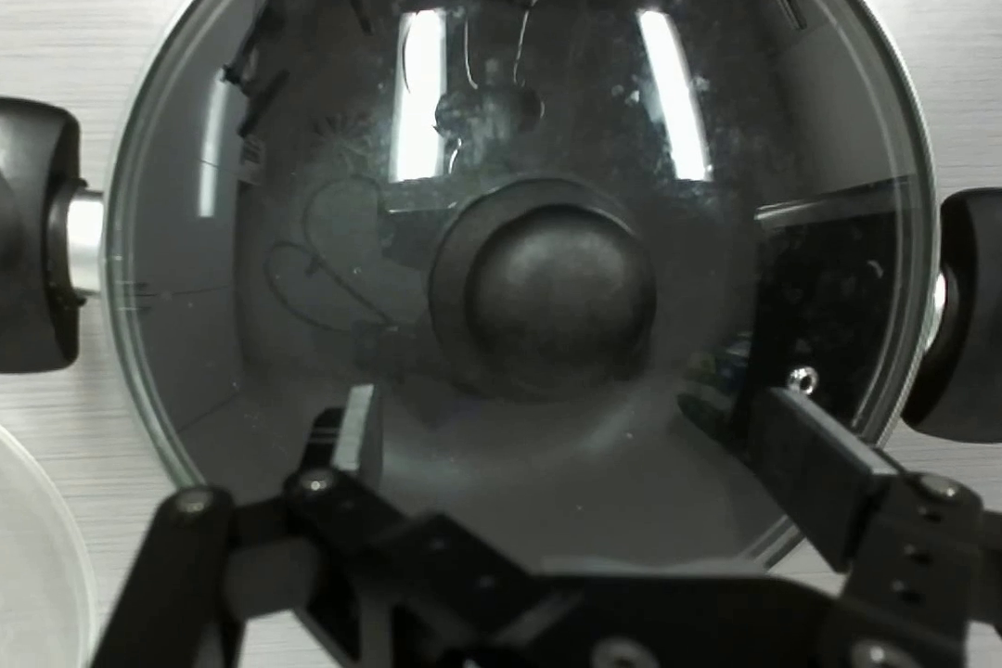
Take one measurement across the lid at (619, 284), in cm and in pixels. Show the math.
True span ~ 23.7 cm
Edges: (109, 284), (931, 284)
Span in pixels = 931 - 109 = 822 px
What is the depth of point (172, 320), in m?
0.20
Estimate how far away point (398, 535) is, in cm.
9.5
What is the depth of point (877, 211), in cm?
19.8
